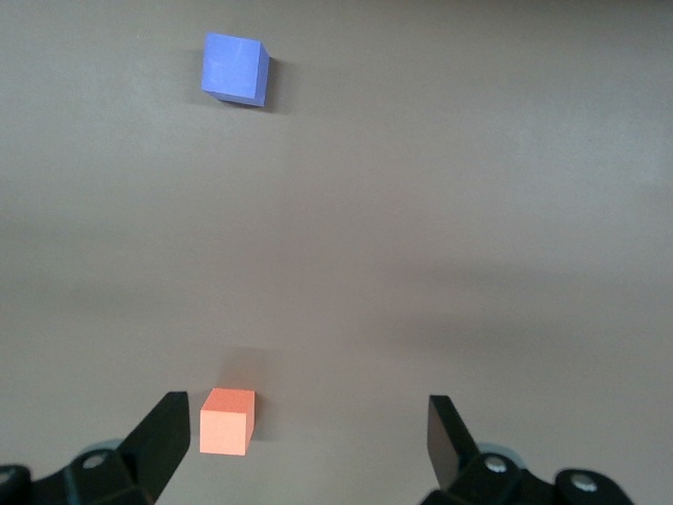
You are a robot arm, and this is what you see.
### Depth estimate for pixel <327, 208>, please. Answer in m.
0.536 meters

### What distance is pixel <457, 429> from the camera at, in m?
0.122 meters

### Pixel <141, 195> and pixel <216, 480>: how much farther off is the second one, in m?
0.091 meters

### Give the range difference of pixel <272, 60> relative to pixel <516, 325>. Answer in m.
-0.078 meters

